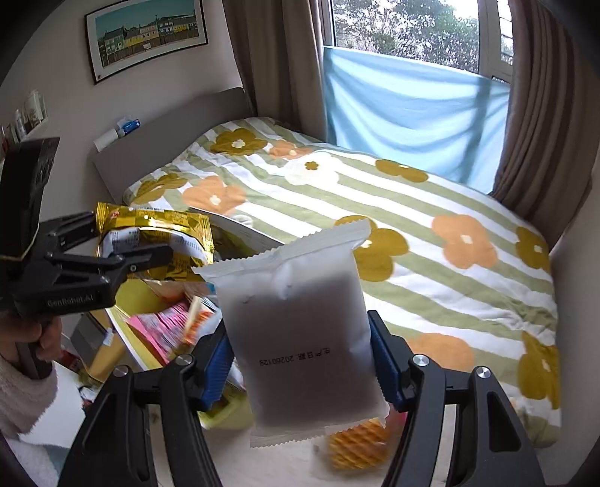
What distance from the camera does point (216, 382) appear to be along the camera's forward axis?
0.074 meters

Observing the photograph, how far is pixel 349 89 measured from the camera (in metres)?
1.102

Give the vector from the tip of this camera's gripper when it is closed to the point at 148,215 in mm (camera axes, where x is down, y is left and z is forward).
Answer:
(-70, 129, 32)

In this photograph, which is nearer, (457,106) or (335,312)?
(335,312)

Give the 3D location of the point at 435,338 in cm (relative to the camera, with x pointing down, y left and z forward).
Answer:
(19.7, -32.3, 45.7)

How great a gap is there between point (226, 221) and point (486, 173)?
1.371 metres

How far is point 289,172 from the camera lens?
3.329ft

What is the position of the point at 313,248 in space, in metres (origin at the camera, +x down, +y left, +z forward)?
(-0.003, -0.006, 0.100)

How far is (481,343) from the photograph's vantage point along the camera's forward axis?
0.413 metres

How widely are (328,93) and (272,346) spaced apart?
1542 millimetres

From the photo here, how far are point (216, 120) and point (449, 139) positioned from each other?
138.8 cm

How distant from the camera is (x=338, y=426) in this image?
0.286 feet

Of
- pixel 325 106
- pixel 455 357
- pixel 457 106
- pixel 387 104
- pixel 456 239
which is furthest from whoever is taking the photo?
pixel 325 106

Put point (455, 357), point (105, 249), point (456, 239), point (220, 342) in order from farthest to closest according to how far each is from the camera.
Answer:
point (456, 239)
point (455, 357)
point (105, 249)
point (220, 342)

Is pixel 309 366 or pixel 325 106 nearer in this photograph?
pixel 309 366

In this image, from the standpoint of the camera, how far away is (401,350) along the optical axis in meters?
0.079

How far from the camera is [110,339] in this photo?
655 millimetres

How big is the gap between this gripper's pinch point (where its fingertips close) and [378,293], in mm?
526

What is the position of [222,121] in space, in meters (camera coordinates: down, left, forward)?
(-0.849, 0.491, 1.222)

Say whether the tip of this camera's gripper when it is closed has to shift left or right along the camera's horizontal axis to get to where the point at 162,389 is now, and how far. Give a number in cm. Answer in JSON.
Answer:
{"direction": "left", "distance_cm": 4.6}

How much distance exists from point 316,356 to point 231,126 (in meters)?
1.445

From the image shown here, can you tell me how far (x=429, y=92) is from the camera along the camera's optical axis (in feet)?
2.780

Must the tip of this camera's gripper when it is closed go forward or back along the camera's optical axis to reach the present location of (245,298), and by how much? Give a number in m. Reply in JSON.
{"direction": "back", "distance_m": 0.034}

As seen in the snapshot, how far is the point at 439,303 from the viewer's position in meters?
0.560

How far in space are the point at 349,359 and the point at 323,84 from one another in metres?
1.461

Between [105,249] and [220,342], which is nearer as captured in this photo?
[220,342]

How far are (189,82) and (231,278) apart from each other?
153.0 cm
